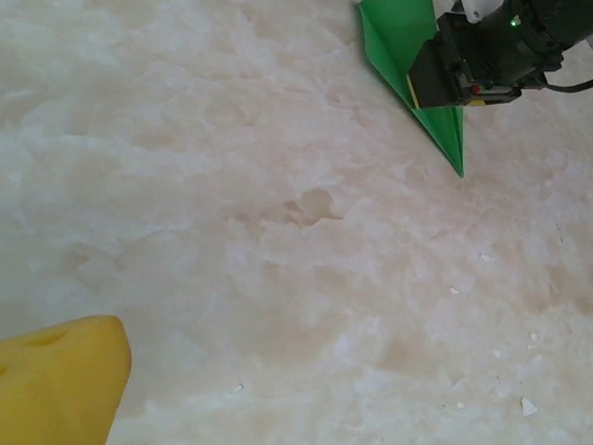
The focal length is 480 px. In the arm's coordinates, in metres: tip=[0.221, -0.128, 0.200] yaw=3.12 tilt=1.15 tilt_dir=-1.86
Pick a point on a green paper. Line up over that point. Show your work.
Green paper: pixel (399, 16)
Spot straight below the gripper: (165, 438)
Offset right in the picture ≈ 0.123 m
Offset up in the picture ≈ 0.361 m
Picture right, in the arm's axes = (cos(yaw), sin(yaw)) = (cos(3.12), sin(3.12)) = (-1.000, 0.022)
Picture up, in the arm's axes = (-sin(yaw), cos(yaw)) = (-0.022, -1.000)
Move = offset right * picture right + offset up * picture up = 0.123 * (-1.000, 0.022) + 0.361 * (-0.022, -1.000) = (-0.131, -0.358) m
Goal = tip + move = (0.221, -0.128) + (-0.131, -0.358) = (0.090, -0.486) m
Distance to move = sqrt((-0.131)^2 + (-0.358)^2) = 0.381 m
Lined up already (within 0.02 m)? 0.381 >= 0.02, so no
